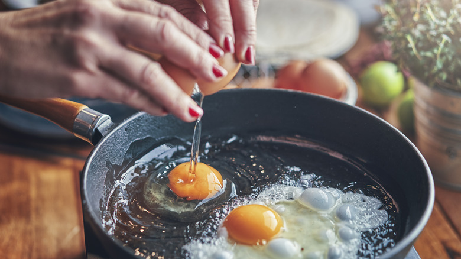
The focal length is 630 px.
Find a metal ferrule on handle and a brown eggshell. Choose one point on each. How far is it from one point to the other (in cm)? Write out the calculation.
Metal ferrule on handle: pixel (91, 125), depth ≈ 46.0 cm
Brown eggshell: pixel (203, 84), depth ≈ 42.3 cm
Difference across the image ≈ 8.8 cm
Depth difference = 46.0 - 42.3 = 3.7 cm
Distance = √(difference across the image² + depth difference²) = √(8.8² + 3.7²) = 9.5 cm
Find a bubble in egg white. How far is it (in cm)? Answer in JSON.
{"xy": [317, 199], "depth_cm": 45.4}
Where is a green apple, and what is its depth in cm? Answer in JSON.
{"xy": [381, 84], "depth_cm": 72.8}
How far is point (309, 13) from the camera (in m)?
0.944
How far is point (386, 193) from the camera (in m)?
0.476
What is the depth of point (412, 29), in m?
0.629
